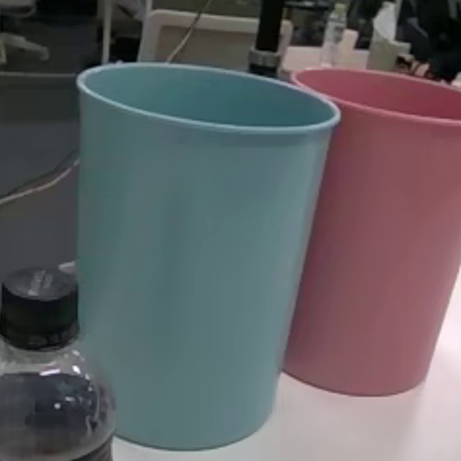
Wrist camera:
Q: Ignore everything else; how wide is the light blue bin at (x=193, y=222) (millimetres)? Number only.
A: 141
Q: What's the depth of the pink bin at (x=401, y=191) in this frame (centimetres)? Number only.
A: 51.8
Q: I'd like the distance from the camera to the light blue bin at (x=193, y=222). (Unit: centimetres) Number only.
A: 43.1
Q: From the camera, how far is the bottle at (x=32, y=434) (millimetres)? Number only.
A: 297
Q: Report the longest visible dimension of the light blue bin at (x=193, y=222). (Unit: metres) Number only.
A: 0.265
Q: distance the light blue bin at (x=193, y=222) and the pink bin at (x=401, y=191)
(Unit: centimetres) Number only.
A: 16.4
